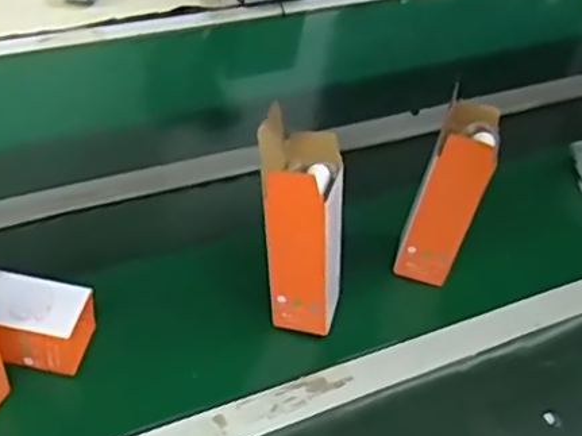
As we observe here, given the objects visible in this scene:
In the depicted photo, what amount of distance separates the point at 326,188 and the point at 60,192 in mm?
337

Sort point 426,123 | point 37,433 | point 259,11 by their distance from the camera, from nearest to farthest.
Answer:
1. point 37,433
2. point 426,123
3. point 259,11

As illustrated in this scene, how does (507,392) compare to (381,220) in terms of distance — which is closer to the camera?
(507,392)

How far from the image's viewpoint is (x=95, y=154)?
1936 millimetres

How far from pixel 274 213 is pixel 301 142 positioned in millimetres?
78

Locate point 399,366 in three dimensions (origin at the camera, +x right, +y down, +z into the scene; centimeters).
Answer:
(11.0, 15.1, 79.0)

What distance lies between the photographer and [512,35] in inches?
72.22

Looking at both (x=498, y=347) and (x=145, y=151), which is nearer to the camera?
(x=498, y=347)

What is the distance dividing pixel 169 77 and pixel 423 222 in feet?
3.981

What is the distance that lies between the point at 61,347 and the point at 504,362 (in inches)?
17.23

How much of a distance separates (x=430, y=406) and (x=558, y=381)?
5.39 inches

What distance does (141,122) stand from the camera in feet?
6.371

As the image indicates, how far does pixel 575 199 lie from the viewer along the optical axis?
108.2 centimetres

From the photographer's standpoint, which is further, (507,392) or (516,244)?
(516,244)

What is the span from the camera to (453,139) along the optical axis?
0.751 m

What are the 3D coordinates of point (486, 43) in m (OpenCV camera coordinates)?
(0.487, -0.435, 1.909)

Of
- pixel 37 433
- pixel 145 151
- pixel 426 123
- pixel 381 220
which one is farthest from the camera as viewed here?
pixel 145 151

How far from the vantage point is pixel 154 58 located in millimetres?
1866

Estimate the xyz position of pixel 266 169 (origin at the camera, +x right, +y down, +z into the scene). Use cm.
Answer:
(-2.1, -4.2, 66.1)

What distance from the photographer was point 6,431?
0.811 metres

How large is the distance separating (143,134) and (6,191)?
1.210 ft

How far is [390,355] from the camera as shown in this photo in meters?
0.792

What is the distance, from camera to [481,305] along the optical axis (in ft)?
4.130
